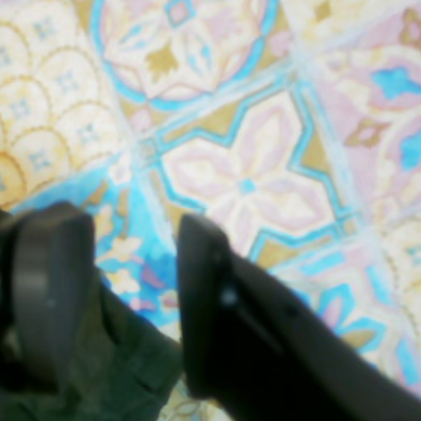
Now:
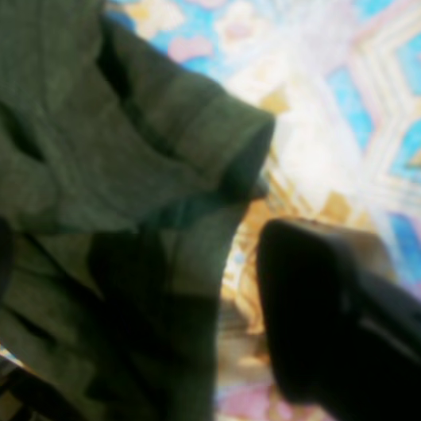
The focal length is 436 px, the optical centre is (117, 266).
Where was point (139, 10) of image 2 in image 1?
[114, 279]
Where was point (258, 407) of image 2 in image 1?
out of view
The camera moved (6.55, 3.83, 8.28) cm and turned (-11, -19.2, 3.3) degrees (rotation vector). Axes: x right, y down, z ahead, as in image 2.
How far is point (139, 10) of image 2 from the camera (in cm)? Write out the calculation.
Match in image 1: (114, 279)
Lens distortion: small
With the camera's turn undone = (114, 279) rotated by (11, 19.2, -3.3) degrees = (265, 188)
Parallax in y = 188 − 10 = 178 px
Pixels from centre = 188 − 266 = -78 px
Depth = (focal length × move down − pixels from centre × move ahead) / parallax = (436 × 3.83 − (-78) × 8.28) / 178 = (1669.88 − (-645.84)) / 178 = 2315.72 / 178 = 13.0 cm
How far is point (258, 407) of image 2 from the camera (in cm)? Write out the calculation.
Match in image 1: out of view, so can't triangulate
Depth ≈ 15.2 cm
